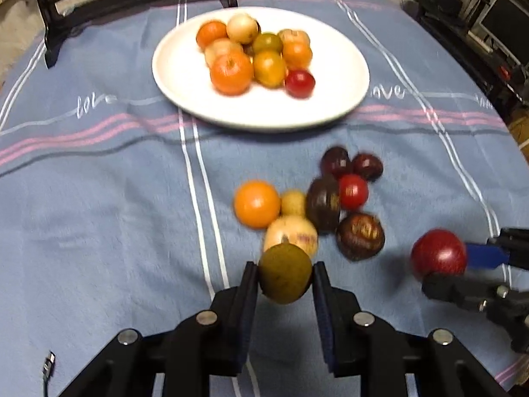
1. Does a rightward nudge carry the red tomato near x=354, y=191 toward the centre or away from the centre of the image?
Away from the centre
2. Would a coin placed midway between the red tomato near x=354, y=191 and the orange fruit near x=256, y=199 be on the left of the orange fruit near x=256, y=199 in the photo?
No
